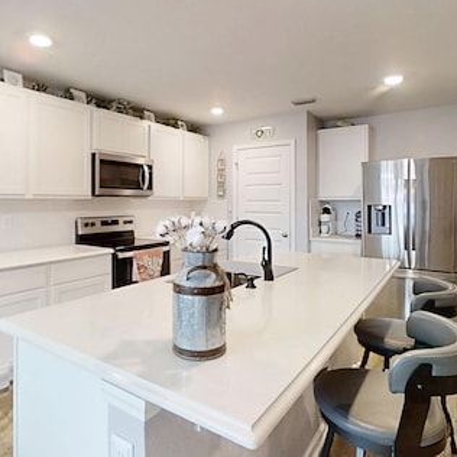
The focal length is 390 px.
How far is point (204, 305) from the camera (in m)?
1.025
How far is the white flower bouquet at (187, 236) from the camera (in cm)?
113.2
